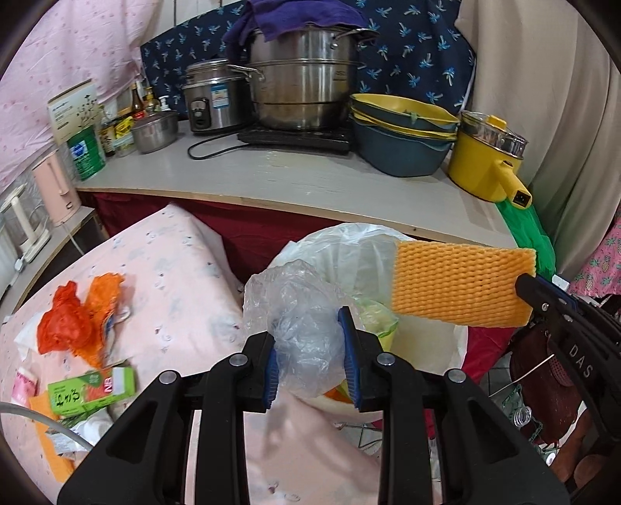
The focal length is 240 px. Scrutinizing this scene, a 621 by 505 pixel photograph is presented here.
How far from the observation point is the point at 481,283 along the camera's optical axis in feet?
0.498

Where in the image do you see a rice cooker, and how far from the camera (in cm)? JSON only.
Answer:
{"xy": [213, 101], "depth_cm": 56.8}

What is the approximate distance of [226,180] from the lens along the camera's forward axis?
42.3 centimetres

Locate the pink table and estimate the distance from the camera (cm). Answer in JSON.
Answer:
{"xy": [174, 272], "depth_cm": 29.7}

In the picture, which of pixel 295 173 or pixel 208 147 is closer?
pixel 295 173

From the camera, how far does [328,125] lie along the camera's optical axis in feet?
1.697

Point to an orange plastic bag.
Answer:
(78,318)

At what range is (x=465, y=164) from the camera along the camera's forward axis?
15.65 inches

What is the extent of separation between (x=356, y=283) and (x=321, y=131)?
36.0cm

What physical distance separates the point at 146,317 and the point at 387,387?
0.983ft

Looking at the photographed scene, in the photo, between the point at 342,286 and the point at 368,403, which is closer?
the point at 368,403

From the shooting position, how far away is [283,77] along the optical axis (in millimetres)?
407

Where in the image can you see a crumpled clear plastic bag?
[299,310]

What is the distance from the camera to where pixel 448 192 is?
0.416m

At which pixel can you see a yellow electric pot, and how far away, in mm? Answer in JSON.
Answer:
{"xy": [489, 159], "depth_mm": 343}

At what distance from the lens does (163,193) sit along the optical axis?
42.3cm

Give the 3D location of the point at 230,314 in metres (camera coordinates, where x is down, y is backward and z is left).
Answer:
(0.070, -0.254, 0.092)

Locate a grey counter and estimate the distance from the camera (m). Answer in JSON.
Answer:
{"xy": [310, 179], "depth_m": 0.421}

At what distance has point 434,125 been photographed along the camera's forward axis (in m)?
0.338

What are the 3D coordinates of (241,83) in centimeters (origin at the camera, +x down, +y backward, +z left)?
(-52.0, -57.9, 21.4)

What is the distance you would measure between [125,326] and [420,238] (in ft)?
1.447

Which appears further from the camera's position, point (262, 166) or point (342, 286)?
point (262, 166)

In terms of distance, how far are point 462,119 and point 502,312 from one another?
43.1cm
